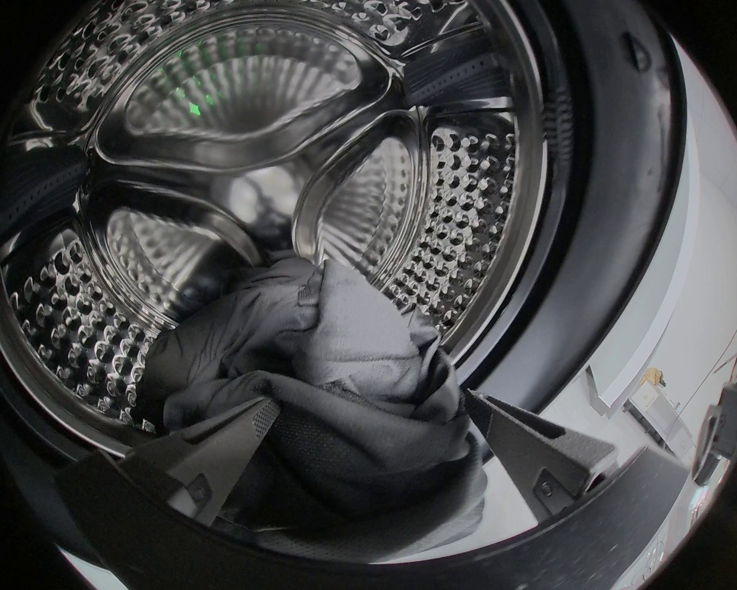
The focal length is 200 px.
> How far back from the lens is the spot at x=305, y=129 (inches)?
around 6.6 inches
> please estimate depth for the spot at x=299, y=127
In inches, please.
around 6.5 inches
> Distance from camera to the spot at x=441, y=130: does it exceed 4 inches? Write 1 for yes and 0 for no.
1
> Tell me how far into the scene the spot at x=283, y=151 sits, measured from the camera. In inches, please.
around 6.7 inches
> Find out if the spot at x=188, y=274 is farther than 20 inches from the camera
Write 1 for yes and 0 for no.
0
